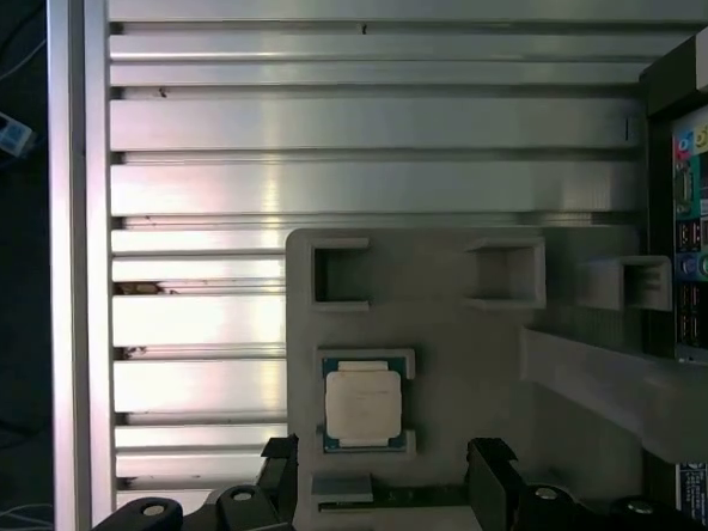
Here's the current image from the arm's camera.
Point [38, 142] is how far from the camera (centimetres)? Tell me briefly.
Roughly 107.6 centimetres.
The cpu located at [364, 406] is less than 36 centimetres from camera, true? True or false?
true
i need the depth for point [160, 354]
Give it in centimetres. Tell me briefly.
Maybe 28.8 centimetres.
